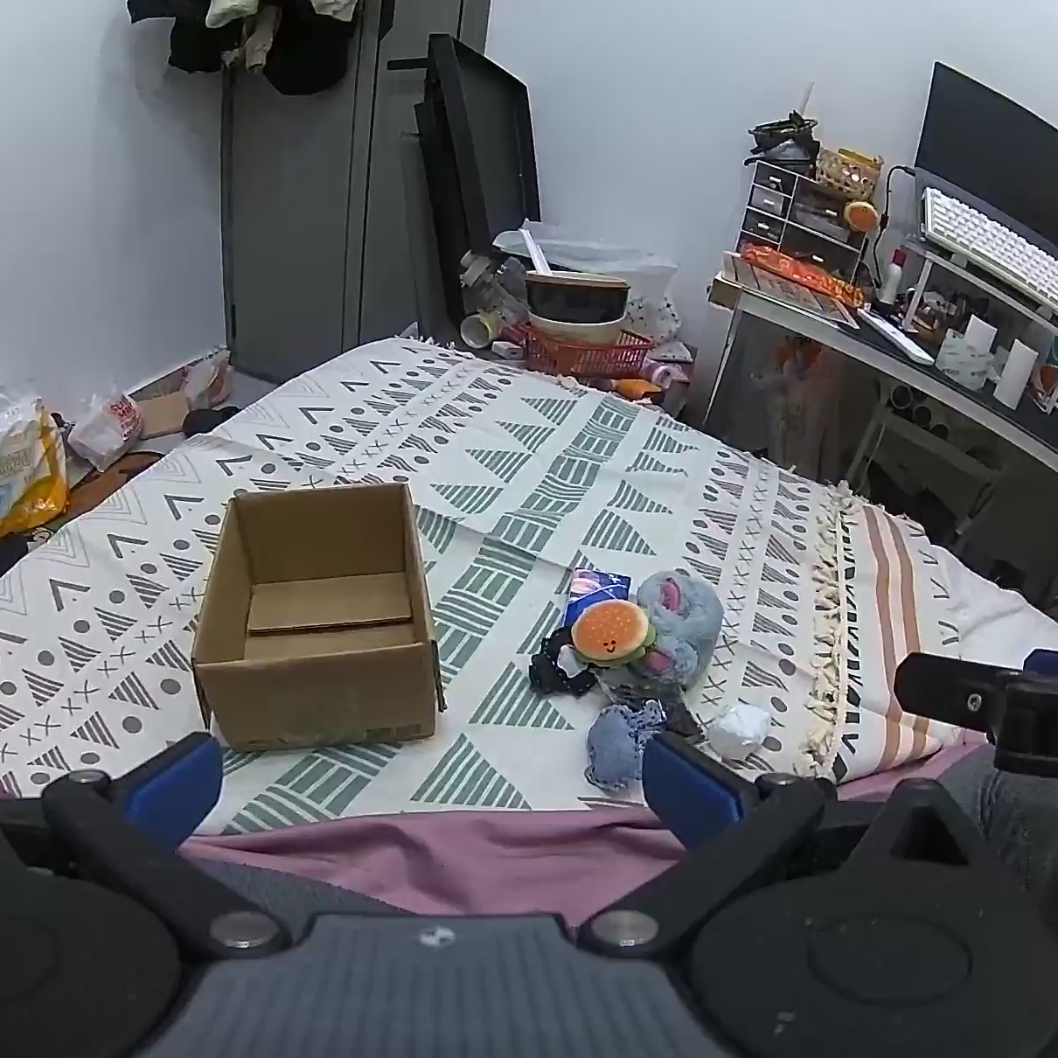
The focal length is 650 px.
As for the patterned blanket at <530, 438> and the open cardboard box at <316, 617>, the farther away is the patterned blanket.
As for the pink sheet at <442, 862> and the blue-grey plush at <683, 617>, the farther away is the blue-grey plush.
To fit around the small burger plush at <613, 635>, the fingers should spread 6.2 centimeters.
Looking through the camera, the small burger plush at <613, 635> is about 47.5 centimeters away.
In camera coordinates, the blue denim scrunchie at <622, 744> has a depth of 42.4 centimeters.
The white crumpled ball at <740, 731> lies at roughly 44.4 centimeters from the camera.
